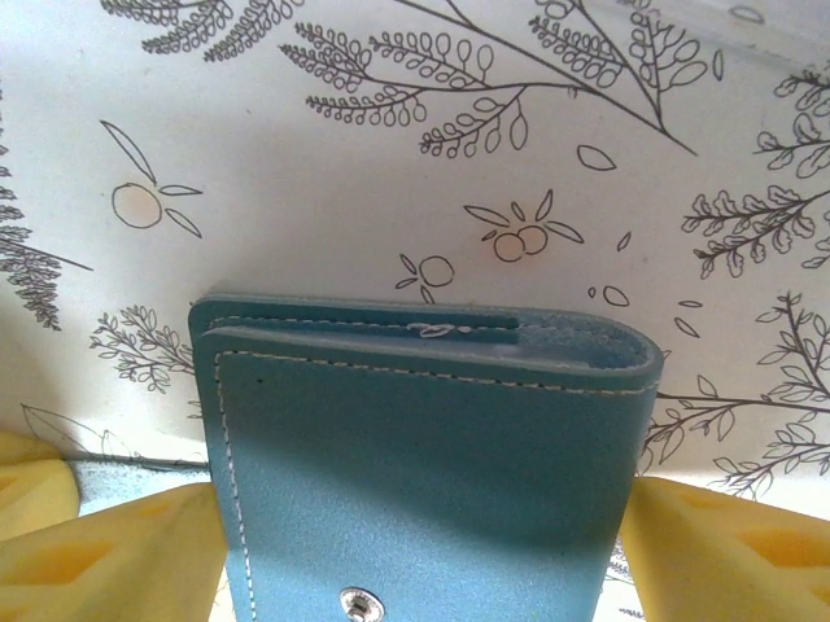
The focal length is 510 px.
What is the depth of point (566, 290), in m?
0.09
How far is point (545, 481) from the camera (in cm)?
7.6
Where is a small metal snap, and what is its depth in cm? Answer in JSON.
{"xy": [353, 599], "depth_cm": 9.3}
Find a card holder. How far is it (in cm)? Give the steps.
Position in the image: (428, 428)
Edges: (209, 458), (638, 458)
Size in the image = 638 - 209 = 429 px
True size ≈ 6.9 cm
Distance = focal length · true size / size in the image = 510 · 6.9 / 429 = 8.2 cm
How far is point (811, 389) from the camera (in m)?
0.09
